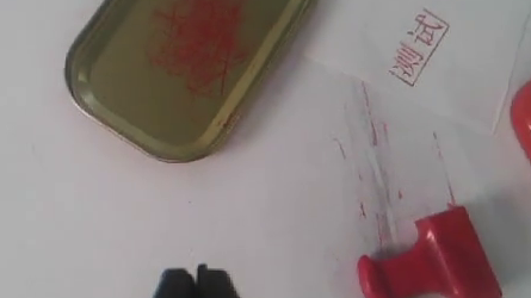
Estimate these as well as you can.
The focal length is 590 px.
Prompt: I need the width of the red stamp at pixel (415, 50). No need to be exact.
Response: approximately 15mm

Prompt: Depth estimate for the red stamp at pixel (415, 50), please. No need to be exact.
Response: approximately 298mm

